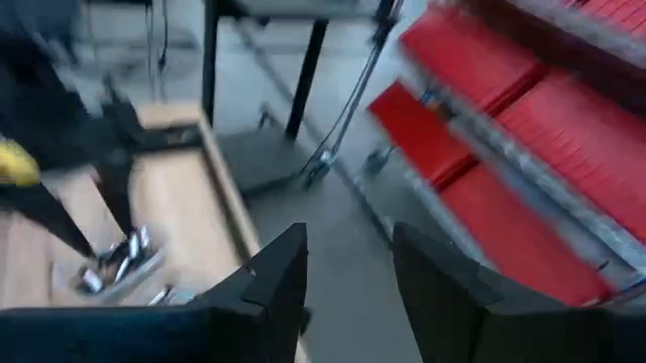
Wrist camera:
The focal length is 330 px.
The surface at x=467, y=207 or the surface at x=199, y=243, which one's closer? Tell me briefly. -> Should be the surface at x=199, y=243.
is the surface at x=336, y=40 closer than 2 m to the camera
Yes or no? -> no
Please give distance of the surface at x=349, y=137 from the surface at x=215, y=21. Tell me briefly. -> roughly 1.26 m
